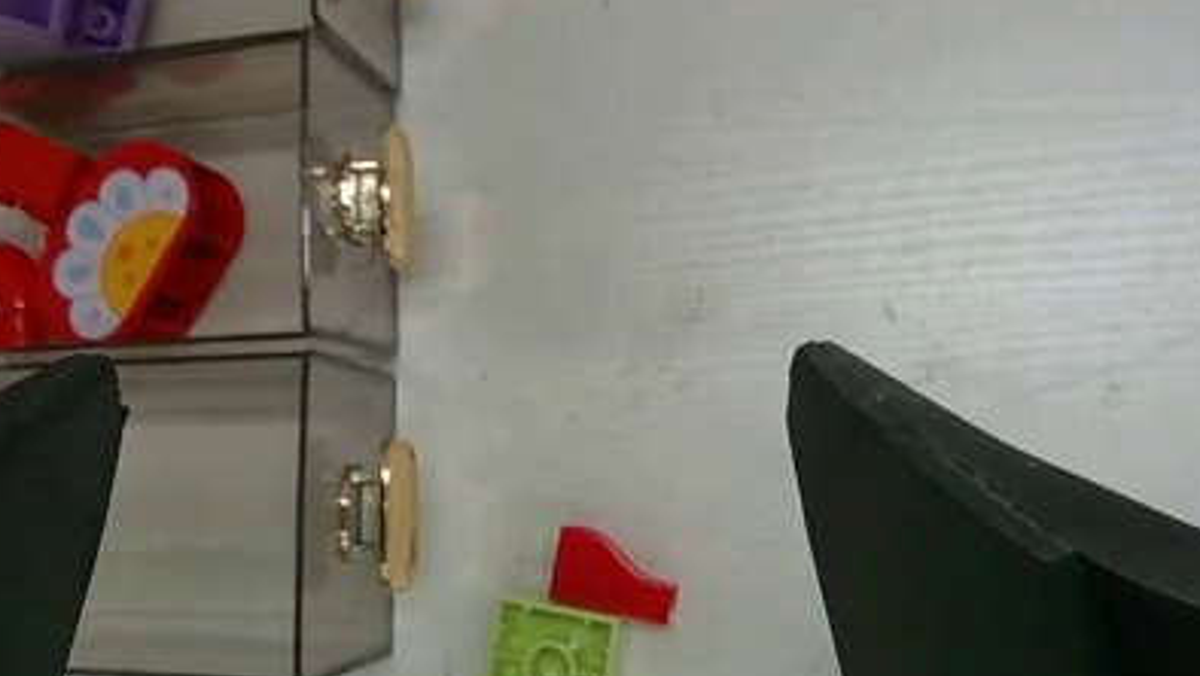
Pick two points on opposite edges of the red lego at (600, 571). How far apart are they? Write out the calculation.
Actual span ≈ 3.2 cm
Opposite edges: (556, 562), (678, 588)
Span in pixels = √((678 - 556)² + (588 - 562)²) = 125 px
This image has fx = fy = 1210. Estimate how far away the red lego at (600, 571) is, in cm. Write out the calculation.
Depth = focal length · actual span / span in pixels = 1210 · 3.2 / 125 = 31.0 cm
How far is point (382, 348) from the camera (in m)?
0.34
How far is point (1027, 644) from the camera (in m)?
0.08
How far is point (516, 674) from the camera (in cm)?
31.0
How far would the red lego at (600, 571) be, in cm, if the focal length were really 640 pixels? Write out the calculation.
Depth = focal length · actual span / span in pixels = 640 · 3.2 / 125 = 16.4 cm
